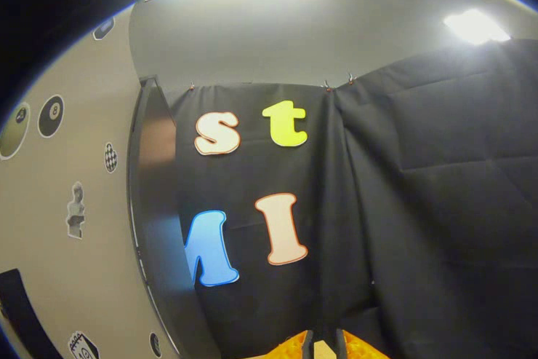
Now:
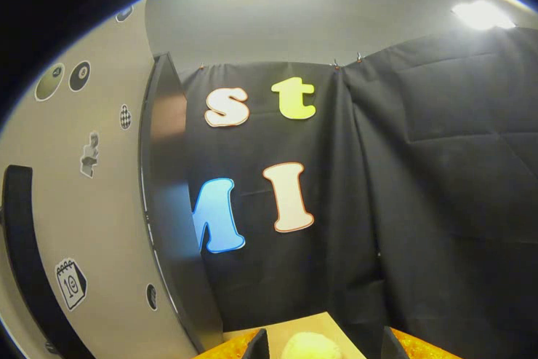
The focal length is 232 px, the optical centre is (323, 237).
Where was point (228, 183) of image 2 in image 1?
[220, 216]
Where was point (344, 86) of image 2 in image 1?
[336, 110]
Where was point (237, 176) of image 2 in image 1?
[229, 208]
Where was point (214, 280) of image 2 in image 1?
[209, 312]
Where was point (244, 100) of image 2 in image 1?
[235, 126]
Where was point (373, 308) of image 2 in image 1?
[369, 334]
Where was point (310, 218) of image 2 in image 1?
[303, 251]
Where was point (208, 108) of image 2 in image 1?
[198, 134]
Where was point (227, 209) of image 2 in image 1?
[220, 242]
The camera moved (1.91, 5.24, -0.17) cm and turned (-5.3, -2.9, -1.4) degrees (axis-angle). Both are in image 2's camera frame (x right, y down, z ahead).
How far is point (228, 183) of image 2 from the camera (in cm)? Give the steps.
In image 1: (220, 216)
Lens distortion: too large to triangulate
Depth ≈ 81.5 cm
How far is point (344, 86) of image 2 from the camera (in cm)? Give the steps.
In image 1: (336, 110)
Lens distortion: too large to triangulate
Depth ≈ 92.7 cm
